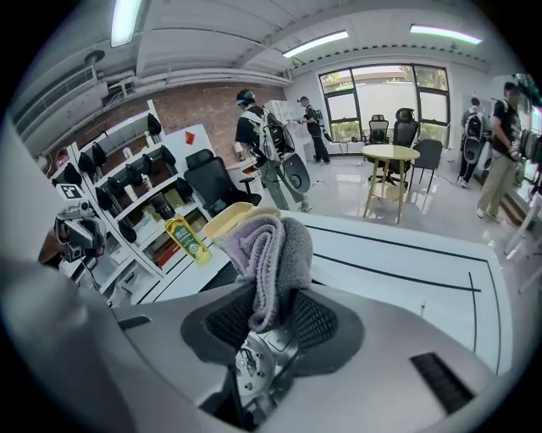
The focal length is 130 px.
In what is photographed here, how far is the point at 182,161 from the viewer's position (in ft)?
4.358

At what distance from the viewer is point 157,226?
4.223ft

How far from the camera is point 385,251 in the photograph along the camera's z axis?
0.203 m

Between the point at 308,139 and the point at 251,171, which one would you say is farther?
the point at 308,139

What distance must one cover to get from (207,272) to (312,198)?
1.963 metres

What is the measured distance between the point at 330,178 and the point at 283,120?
214.4 cm

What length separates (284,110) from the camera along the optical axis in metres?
2.962

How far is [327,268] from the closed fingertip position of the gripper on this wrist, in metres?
0.166

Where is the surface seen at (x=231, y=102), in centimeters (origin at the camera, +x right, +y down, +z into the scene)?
(-92.3, -257.1, 217.8)

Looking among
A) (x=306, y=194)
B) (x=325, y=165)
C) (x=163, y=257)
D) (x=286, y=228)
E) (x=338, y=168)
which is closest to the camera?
(x=286, y=228)

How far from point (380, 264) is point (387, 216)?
63.31 inches

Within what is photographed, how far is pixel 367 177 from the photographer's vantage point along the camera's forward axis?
6.965ft

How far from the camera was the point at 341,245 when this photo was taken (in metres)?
0.254

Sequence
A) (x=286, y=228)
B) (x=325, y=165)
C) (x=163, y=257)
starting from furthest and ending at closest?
(x=325, y=165) → (x=163, y=257) → (x=286, y=228)

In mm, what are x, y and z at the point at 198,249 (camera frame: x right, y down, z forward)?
(-196, 81, 303)

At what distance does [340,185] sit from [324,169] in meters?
1.041

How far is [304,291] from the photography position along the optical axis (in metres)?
0.077

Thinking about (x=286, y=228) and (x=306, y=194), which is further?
(x=306, y=194)

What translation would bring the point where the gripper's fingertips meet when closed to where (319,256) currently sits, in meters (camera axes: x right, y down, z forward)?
(0.103, 0.025, 0.145)

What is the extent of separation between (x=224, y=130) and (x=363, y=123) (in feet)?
12.541

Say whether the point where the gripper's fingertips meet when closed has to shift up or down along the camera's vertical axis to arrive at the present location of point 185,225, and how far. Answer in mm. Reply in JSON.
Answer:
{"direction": "up", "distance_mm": 38}

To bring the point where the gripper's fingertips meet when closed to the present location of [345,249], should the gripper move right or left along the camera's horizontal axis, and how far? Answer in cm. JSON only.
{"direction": "right", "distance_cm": 15.6}

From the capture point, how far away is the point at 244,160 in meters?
2.655

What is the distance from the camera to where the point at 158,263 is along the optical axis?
53.93 inches

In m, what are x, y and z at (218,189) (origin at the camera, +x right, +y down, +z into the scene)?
(-0.691, -0.380, 1.531)

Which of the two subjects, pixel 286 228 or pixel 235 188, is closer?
pixel 286 228

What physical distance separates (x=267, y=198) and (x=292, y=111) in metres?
3.136
